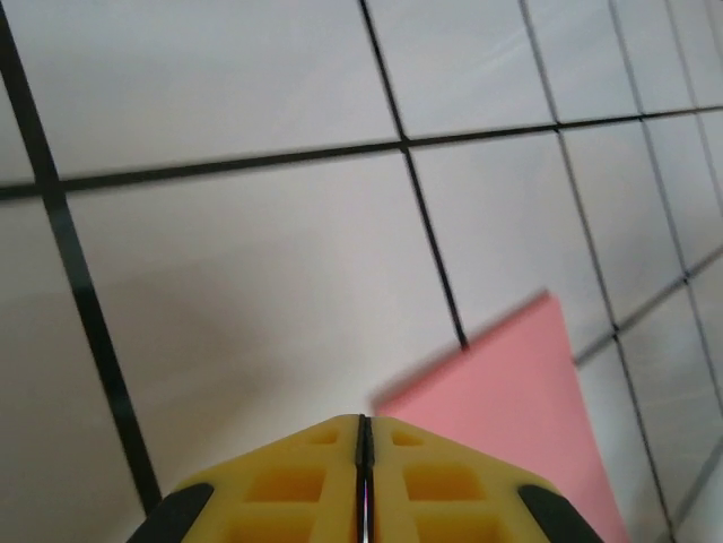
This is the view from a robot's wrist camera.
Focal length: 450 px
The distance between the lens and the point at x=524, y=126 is 18.9 cm.
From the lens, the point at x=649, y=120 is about 26.9 cm away.
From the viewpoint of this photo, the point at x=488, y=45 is 18.2 cm away.
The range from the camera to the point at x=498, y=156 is 17.5 cm.
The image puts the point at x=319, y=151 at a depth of 12.7 cm.
